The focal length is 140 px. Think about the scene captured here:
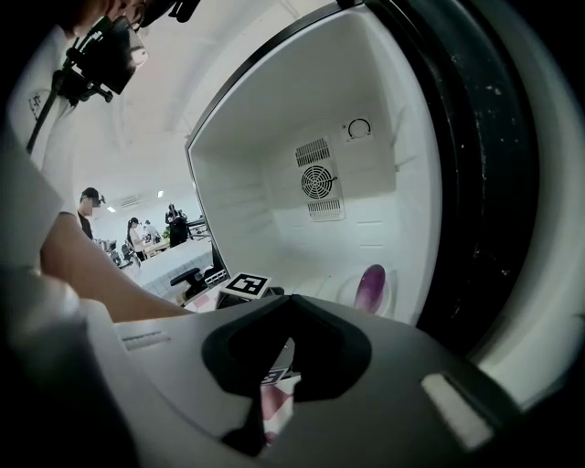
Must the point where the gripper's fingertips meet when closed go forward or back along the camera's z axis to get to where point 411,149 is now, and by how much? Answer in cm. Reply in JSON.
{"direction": "back", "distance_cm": 1.9}

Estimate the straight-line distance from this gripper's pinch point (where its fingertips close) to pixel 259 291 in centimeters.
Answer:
10.0

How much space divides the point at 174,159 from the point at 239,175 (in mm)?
4455

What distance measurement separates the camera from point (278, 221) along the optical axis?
464 millimetres

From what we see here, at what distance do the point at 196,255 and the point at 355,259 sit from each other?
123.7cm

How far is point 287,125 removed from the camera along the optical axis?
25.6cm

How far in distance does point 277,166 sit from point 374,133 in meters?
0.264

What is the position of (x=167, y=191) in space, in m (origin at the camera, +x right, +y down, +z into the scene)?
(-3.573, -1.138, 3.070)

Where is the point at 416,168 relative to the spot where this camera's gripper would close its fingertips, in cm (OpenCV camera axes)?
(11.5, -10.8, -1.6)

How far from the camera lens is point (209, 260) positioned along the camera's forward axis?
1090 millimetres

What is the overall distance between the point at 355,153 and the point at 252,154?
0.273 metres

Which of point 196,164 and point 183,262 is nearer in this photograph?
point 196,164

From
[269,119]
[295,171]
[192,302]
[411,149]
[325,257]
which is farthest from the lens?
[192,302]

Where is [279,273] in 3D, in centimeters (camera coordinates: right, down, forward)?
(-4.7, 14.6, 46.2)

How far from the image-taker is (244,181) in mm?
371

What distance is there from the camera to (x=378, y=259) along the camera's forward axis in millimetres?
316

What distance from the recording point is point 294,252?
472 mm

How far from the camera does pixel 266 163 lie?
0.397 m

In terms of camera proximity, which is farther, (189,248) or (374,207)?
(189,248)

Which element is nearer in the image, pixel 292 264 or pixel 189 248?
pixel 292 264

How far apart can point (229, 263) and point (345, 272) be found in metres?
0.319

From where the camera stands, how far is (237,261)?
0.354m

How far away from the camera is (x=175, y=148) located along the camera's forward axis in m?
2.697

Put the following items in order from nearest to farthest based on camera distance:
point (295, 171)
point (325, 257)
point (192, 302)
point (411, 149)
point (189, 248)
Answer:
1. point (411, 149)
2. point (295, 171)
3. point (325, 257)
4. point (192, 302)
5. point (189, 248)

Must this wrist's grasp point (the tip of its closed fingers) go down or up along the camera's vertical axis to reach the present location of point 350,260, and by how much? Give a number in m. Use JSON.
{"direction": "down", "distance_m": 0.030}

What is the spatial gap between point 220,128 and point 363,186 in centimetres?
31.5

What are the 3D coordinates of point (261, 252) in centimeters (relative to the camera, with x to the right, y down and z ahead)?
(-9.7, 6.7, 42.5)
